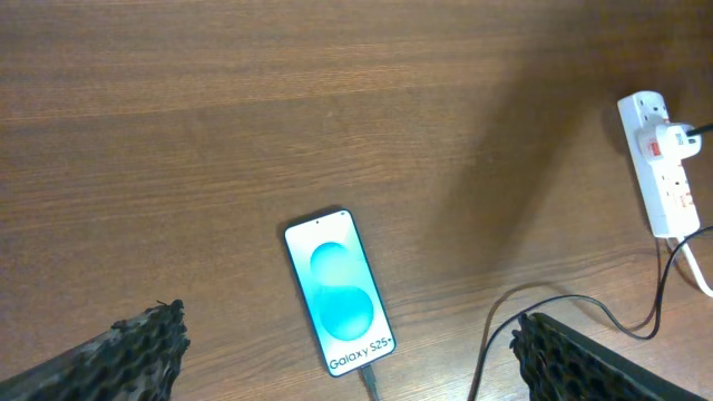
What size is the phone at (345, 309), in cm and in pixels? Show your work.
True size ≈ 15.8 cm
Edges: (314, 218), (364, 365)
Size in the image = √((364 − 314)² + (365 − 218)²) = 155 px
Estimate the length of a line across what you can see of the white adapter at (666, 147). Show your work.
True size ≈ 20.4 cm
Edges: (651, 92), (690, 232)
Size in the image = √((690 − 651)² + (232 − 92)²) = 145 px
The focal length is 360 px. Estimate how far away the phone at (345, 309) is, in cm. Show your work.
Depth = focal length × true size / size in the image = 360 × 15.8 / 155 = 36.7 cm
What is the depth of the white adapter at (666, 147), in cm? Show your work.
Depth = focal length × true size / size in the image = 360 × 20.4 / 145 = 50.6 cm
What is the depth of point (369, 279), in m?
0.381
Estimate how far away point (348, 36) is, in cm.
43.2
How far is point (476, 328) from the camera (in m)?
0.413
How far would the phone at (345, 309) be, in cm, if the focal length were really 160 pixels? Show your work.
Depth = focal length × true size / size in the image = 160 × 15.8 / 155 = 16.3 cm
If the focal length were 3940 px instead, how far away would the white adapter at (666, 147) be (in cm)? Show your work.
Depth = focal length × true size / size in the image = 3940 × 20.4 / 145 = 554.3 cm
